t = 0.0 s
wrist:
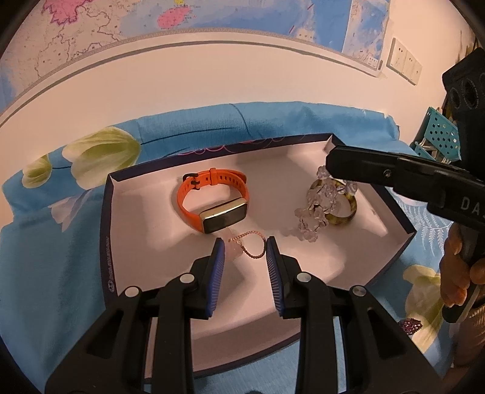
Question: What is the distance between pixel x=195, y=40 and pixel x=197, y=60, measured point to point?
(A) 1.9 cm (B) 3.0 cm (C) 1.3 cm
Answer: B

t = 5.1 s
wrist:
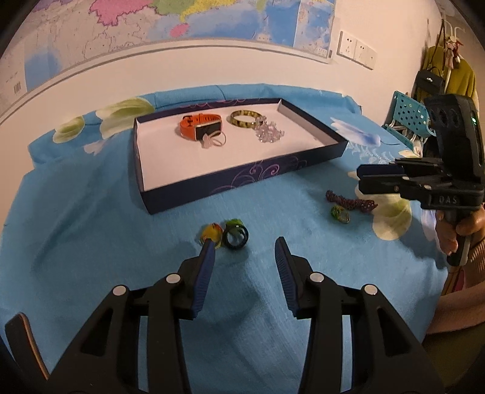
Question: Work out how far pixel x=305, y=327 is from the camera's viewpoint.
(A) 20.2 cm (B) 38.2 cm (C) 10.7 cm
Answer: C

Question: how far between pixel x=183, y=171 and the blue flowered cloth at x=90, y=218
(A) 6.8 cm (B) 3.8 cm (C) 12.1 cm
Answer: C

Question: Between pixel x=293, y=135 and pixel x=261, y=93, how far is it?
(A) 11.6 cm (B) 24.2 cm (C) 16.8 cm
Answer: C

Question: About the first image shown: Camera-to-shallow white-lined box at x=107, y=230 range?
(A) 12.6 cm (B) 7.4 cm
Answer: A

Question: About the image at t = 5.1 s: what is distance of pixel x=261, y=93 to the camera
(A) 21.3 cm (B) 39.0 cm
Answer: B

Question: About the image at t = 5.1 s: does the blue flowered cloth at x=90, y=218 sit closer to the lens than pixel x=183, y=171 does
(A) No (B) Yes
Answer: B

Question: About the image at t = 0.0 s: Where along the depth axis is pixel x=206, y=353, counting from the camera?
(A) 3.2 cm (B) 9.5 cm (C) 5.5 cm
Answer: B

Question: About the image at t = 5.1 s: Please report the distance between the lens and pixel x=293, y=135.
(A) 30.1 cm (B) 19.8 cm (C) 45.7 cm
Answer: A

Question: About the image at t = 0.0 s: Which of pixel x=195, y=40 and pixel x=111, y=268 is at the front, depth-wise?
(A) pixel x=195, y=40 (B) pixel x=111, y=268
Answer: B

